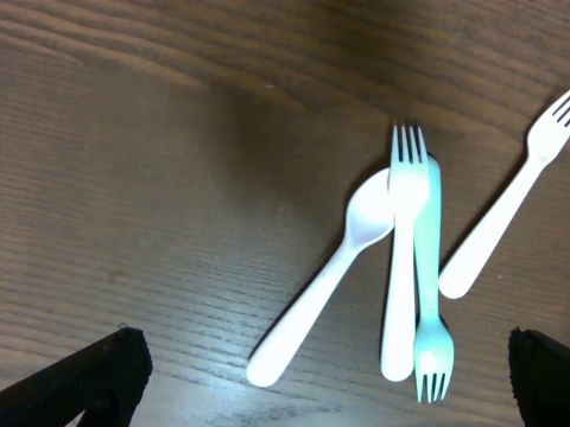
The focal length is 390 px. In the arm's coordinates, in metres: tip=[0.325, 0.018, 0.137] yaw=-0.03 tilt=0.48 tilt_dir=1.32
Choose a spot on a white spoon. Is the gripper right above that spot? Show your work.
White spoon: pixel (311, 295)
Spot straight below the gripper: (295, 270)
Offset right in the image: about 0.010 m
Offset up in the image: about -0.015 m
Image right, in the arm's axes = (cos(yaw), sin(yaw)) = (cos(-0.03), sin(-0.03)) = (1.000, -0.030)
Image up, in the arm's axes = (-sin(yaw), cos(yaw)) = (0.030, 1.000)
Move = offset right * image right + offset up * image up = 0.010 * (1.000, -0.030) + (-0.015) * (0.030, 1.000) = (0.010, -0.015) m
New position = tip + move = (0.325, 0.018) + (0.010, -0.015) = (0.335, 0.003) m
Distance to move = sqrt(0.010^2 + (-0.015)^2) = 0.018 m
Lined up (within 0.02 m)? 0.018 < 0.02, so yes
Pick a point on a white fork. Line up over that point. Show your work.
White fork: pixel (399, 285)
Spot straight below the gripper: (295, 270)
Offset right in the image: about 0.066 m
Offset up in the image: about -0.009 m
Image right, in the arm's axes = (cos(yaw), sin(yaw)) = (cos(-0.03), sin(-0.03)) = (1.000, -0.030)
Image up, in the arm's axes = (-sin(yaw), cos(yaw)) = (0.030, 1.000)
Move = offset right * image right + offset up * image up = 0.066 * (1.000, -0.030) + (-0.009) * (0.030, 1.000) = (0.066, -0.011) m
New position = tip + move = (0.325, 0.018) + (0.066, -0.011) = (0.391, 0.007) m
Distance to move = sqrt(0.066^2 + (-0.011)^2) = 0.067 m
Lined up before the move (within 0.02 m)? 0.067 >= 0.02, so no
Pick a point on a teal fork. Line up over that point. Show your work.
Teal fork: pixel (429, 261)
Spot straight below the gripper: (295, 270)
Offset right in the image: about 0.085 m
Offset up in the image: about 0.006 m
Image right, in the arm's axes = (cos(yaw), sin(yaw)) = (cos(-0.03), sin(-0.03)) = (1.000, -0.030)
Image up, in the arm's axes = (-sin(yaw), cos(yaw)) = (0.030, 1.000)
Move = offset right * image right + offset up * image up = 0.085 * (1.000, -0.030) + 0.006 * (0.030, 1.000) = (0.085, 0.003) m
New position = tip + move = (0.325, 0.018) + (0.085, 0.003) = (0.410, 0.021) m
Distance to move = sqrt(0.085^2 + 0.003^2) = 0.085 m
Lined up before the move (within 0.02 m)? 0.085 >= 0.02, so no
